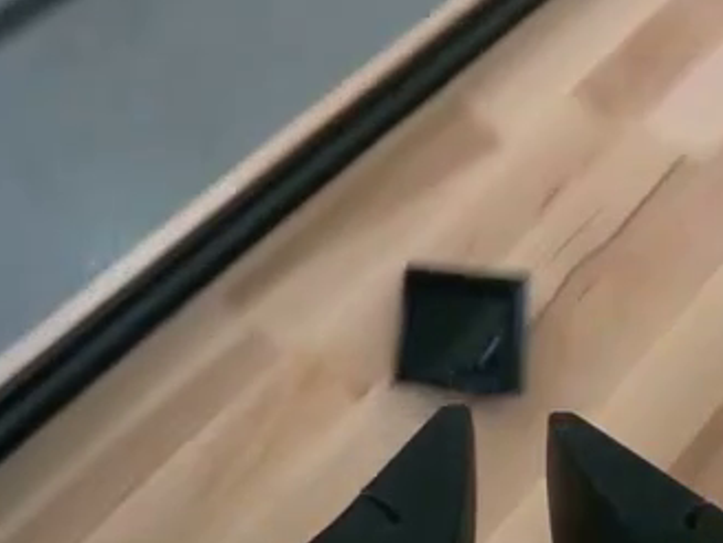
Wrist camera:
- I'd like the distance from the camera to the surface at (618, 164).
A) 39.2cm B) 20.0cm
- A)
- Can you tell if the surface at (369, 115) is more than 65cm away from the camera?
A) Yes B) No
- B)
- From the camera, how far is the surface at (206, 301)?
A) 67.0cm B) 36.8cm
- B)
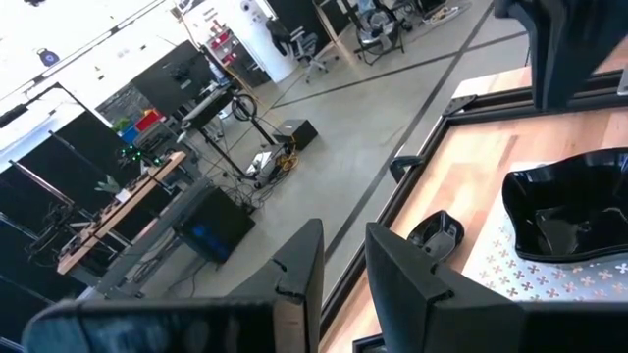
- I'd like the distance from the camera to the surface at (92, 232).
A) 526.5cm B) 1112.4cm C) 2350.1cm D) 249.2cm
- D)
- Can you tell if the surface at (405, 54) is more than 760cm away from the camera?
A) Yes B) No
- B)
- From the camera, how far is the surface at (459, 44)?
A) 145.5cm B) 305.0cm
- B)
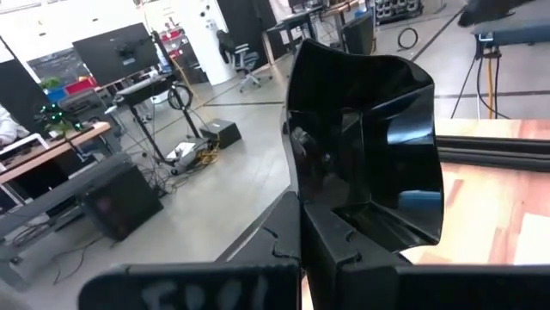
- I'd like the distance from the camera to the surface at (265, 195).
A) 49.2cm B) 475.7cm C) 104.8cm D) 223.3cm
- D)
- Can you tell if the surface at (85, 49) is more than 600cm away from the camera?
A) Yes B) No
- B)
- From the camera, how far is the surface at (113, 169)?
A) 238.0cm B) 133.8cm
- A)
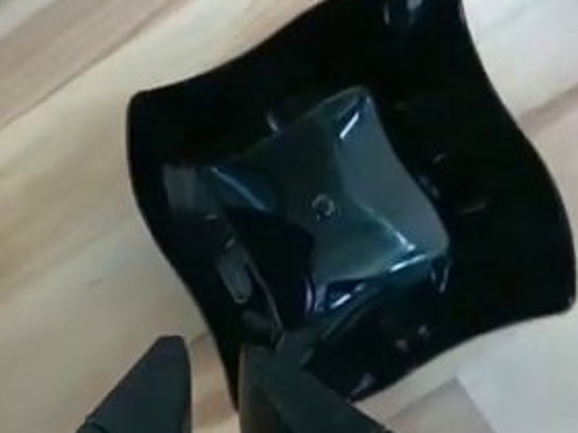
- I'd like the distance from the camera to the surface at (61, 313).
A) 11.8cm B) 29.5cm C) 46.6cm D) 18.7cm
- D)
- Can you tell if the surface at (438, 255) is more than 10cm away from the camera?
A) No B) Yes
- B)
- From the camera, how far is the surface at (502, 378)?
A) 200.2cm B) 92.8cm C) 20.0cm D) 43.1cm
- C)
